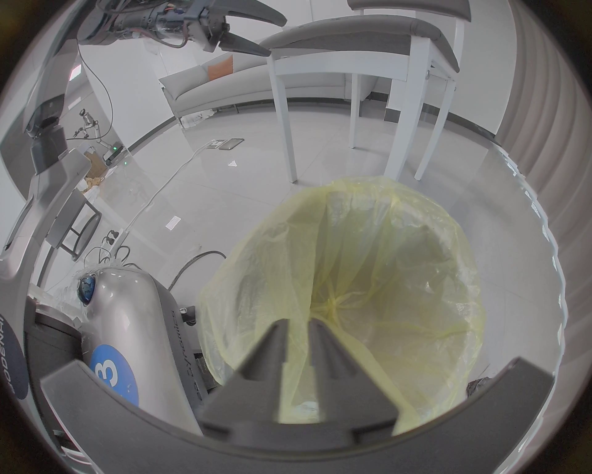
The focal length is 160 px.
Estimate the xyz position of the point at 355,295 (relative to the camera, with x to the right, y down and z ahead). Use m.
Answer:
(0.113, 0.110, 0.281)

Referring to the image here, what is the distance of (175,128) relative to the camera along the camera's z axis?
167.0 cm

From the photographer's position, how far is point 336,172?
0.580 m

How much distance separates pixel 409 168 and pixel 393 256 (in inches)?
23.84

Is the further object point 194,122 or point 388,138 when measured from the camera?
point 194,122

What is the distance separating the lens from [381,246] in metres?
0.181

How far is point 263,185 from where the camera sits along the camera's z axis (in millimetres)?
589

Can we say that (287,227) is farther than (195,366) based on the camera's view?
No

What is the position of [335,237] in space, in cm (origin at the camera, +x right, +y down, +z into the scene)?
(5.0, -0.1, 19.8)

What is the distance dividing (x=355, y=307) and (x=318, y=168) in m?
0.519

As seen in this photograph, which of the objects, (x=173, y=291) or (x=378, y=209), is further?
(x=173, y=291)

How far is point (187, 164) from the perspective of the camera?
2.675ft

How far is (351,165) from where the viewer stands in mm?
595

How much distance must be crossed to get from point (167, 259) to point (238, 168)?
0.489 metres

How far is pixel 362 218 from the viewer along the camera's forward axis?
16.5cm

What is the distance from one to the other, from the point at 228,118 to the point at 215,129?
11.75 inches

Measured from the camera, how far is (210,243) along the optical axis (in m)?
0.466

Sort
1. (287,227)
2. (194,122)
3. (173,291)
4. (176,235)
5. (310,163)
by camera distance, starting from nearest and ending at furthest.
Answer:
(287,227) → (173,291) → (176,235) → (310,163) → (194,122)

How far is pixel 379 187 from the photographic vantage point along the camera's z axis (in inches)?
6.40

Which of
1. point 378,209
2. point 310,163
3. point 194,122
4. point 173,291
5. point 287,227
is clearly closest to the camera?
point 287,227

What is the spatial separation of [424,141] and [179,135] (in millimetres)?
2180

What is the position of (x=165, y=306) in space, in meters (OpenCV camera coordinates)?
(-0.177, 0.094, 0.168)

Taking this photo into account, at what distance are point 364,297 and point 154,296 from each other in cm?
32.9
